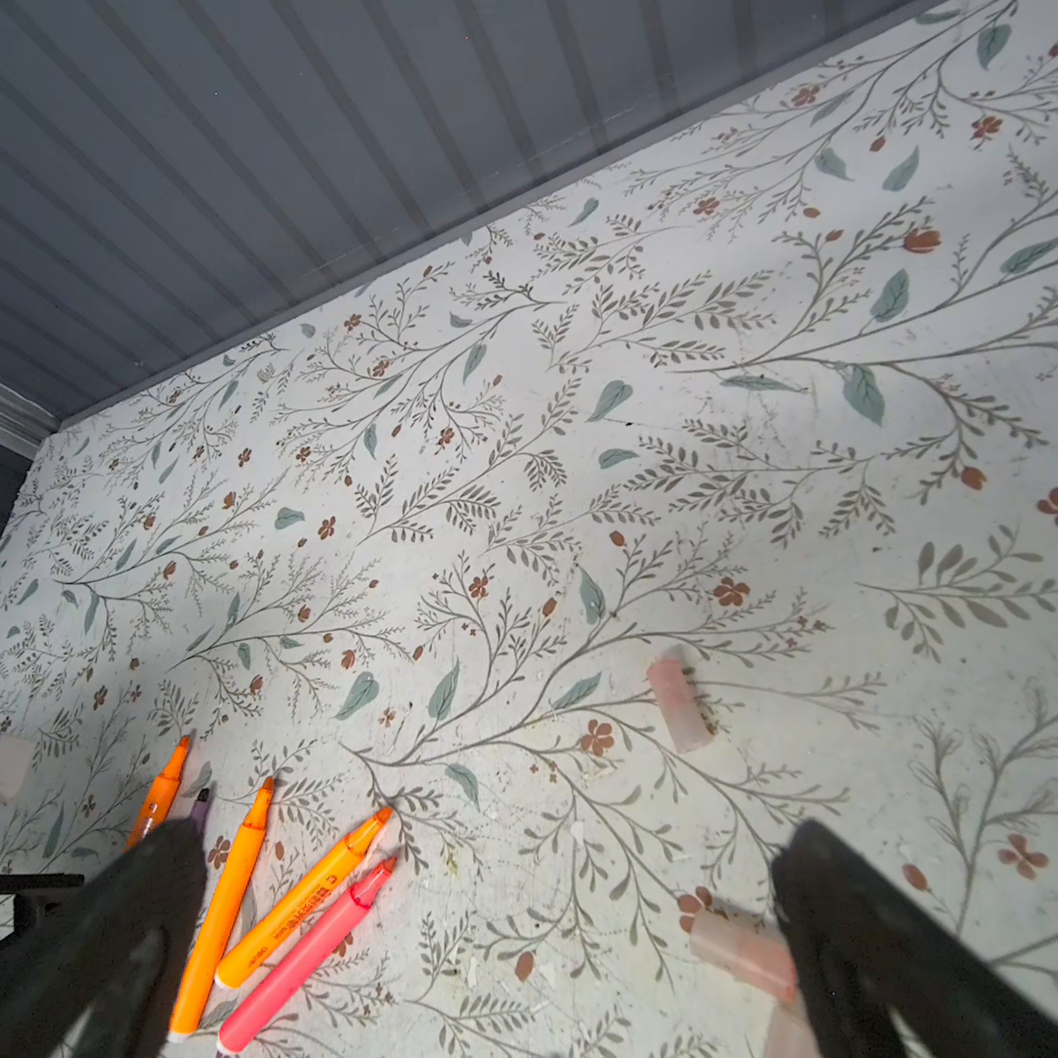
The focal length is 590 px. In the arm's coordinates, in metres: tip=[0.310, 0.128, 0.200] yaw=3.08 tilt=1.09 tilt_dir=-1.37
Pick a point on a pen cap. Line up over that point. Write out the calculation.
Pen cap: at (755, 957)
Spot straight below the gripper: (703, 888)
Offset right in the picture: about 0.015 m
Offset up in the picture: about -0.021 m
Picture right, in the arm's axes = (cos(yaw), sin(yaw)) = (cos(3.08), sin(3.08)) = (-0.998, 0.062)
Picture up, in the arm's axes = (-sin(yaw), cos(yaw)) = (-0.062, -0.998)
Move = offset right * picture right + offset up * picture up = 0.015 * (-0.998, 0.062) + (-0.021) * (-0.062, -0.998) = (-0.014, 0.022) m
Target = tip + move = (0.310, 0.128) + (-0.014, 0.022) = (0.296, 0.150) m
Length of the move = sqrt((-0.014)^2 + 0.022^2) = 0.026 m
Lined up already (within 0.02 m)? 0.026 >= 0.02, so no
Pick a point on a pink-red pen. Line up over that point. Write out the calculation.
Pink-red pen: at (349, 909)
Spot straight below the gripper: (703, 888)
Offset right in the picture: about -0.167 m
Offset up in the picture: about -0.004 m
Picture right, in the arm's axes = (cos(yaw), sin(yaw)) = (cos(3.08), sin(3.08)) = (-0.998, 0.062)
Picture up, in the arm's axes = (-sin(yaw), cos(yaw)) = (-0.062, -0.998)
Move = offset right * picture right + offset up * picture up = -0.167 * (-0.998, 0.062) + (-0.004) * (-0.062, -0.998) = (0.167, -0.006) m
Target = tip + move = (0.310, 0.128) + (0.167, -0.006) = (0.477, 0.122) m
Length of the move = sqrt(0.167^2 + (-0.006)^2) = 0.167 m
Lined up already (within 0.02 m)? 0.167 >= 0.02, so no
